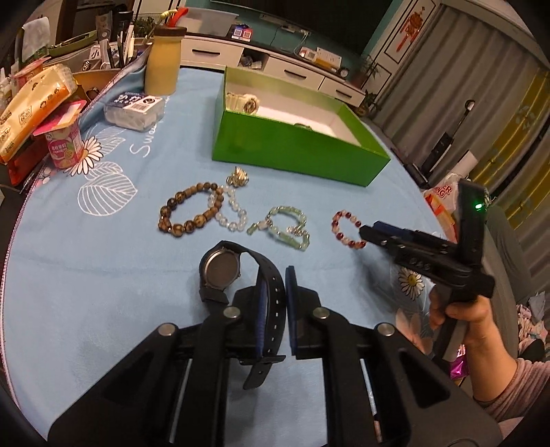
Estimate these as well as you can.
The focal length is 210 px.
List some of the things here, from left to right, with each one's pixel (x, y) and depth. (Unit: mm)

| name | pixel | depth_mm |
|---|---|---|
| clear plastic box | [139, 112] | 215 |
| yellow glass jar | [163, 64] | 261 |
| clear bead bracelet | [239, 226] | 210 |
| gold hair claw clip | [239, 178] | 234 |
| green box | [295, 128] | 234 |
| red bead bracelet | [360, 244] | 260 |

